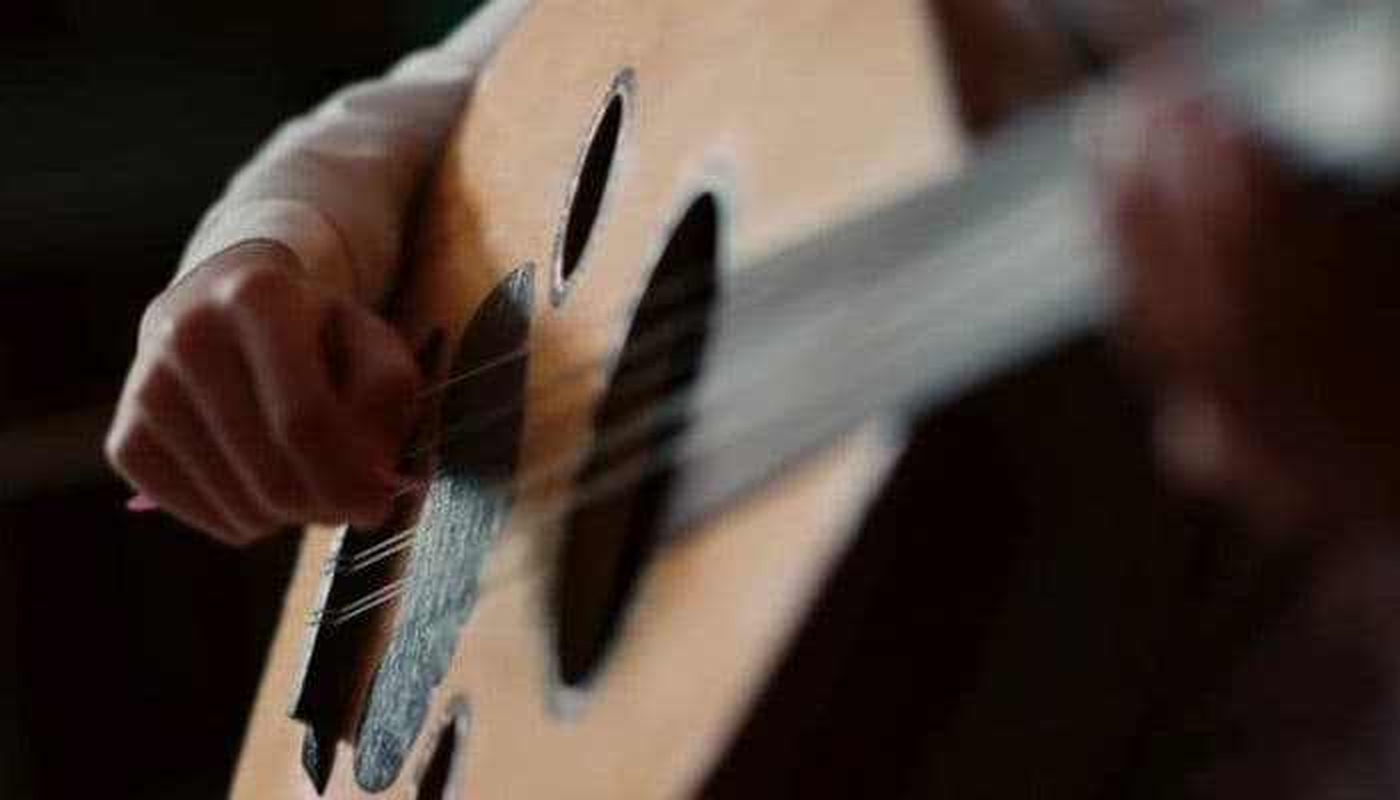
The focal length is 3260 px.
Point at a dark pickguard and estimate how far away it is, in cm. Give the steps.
Pixel: (451, 531)
Edges: (379, 791), (527, 267)
Span in pixels = √((527 - 379)² + (791 - 267)²) = 544 px
Actual span ≈ 13.6 cm
Depth = focal length × actual span / span in pixels = 3260 × 13.6 / 544 = 81.5 cm
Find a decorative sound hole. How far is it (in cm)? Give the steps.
Pixel: (633, 451)
Edges: (569, 687), (709, 195)
Span in pixels = √((709 - 569)² + (687 - 195)²) = 512 px
Actual span ≈ 11.1 cm
Depth = focal length × actual span / span in pixels = 3260 × 11.1 / 512 = 70.7 cm
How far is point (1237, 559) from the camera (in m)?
0.590
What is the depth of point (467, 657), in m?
0.767
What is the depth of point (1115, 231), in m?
0.549
